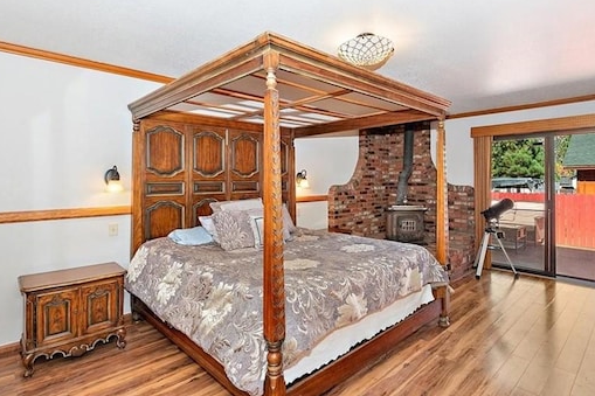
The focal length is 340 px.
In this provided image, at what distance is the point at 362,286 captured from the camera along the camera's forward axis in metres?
2.41

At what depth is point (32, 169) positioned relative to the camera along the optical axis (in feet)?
9.56

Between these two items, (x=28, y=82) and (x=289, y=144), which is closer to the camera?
(x=28, y=82)

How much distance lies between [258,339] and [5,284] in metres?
2.25

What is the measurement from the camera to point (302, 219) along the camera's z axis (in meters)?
4.89

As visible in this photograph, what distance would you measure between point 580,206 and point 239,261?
4.97 metres

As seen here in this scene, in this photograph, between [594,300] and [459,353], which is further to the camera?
[594,300]

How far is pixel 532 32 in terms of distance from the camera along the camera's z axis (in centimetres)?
219

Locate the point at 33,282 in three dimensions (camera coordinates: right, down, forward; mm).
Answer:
(-1917, 605, 2703)

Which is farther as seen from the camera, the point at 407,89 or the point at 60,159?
the point at 60,159

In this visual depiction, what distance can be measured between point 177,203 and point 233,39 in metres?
1.86

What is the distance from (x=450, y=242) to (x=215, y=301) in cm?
381

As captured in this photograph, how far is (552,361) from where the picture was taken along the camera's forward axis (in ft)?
8.14

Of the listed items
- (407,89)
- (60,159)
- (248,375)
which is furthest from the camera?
(60,159)

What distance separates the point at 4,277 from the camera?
9.38ft

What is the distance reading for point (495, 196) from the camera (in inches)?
196

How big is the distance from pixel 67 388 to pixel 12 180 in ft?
5.26

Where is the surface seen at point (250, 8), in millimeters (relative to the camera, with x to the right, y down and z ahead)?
(-277, -1144, 2022)

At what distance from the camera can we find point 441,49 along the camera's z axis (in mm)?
2556

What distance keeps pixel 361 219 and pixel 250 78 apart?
351cm

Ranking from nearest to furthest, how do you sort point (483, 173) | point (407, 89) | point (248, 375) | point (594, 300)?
point (248, 375)
point (407, 89)
point (594, 300)
point (483, 173)

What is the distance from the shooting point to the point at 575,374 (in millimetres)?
2313

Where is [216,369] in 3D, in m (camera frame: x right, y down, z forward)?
(-0.51, 1.09, 2.31)
